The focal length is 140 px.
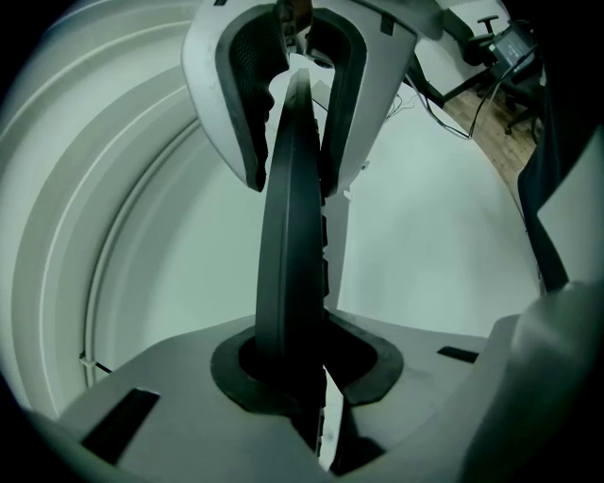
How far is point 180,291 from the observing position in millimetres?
478

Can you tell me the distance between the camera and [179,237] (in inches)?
20.51

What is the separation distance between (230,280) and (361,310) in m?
0.539

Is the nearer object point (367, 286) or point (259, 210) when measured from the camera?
point (367, 286)

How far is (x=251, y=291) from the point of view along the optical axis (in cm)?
61.3

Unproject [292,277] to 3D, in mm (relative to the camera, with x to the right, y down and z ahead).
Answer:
(-5, 18, 66)

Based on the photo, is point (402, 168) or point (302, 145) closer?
point (302, 145)

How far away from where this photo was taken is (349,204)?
62.2 centimetres

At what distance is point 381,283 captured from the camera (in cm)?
38.6

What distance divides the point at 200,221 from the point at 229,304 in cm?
39.8

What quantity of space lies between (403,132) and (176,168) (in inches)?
43.68

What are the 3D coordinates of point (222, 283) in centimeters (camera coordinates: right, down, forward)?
(-34.9, 19.2, 56.7)

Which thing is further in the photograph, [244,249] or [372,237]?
[244,249]

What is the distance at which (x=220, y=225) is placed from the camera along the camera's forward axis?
605 mm

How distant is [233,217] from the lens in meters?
0.636

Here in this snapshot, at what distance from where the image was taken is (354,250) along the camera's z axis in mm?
525

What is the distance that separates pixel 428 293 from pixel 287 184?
395 millimetres

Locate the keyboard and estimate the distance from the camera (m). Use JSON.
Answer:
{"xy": [293, 235], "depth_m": 0.072}
